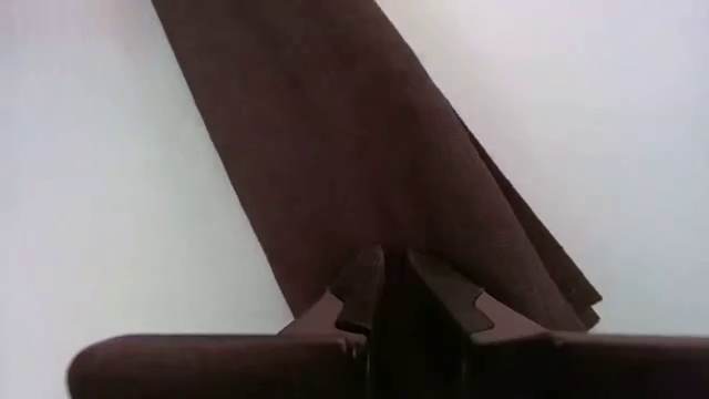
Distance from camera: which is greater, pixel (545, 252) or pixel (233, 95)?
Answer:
Pixel (233, 95)
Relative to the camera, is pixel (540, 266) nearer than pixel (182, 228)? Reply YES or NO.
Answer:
YES
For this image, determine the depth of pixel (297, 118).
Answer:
~131mm
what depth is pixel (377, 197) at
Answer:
~119mm
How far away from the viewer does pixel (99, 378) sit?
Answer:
~35mm
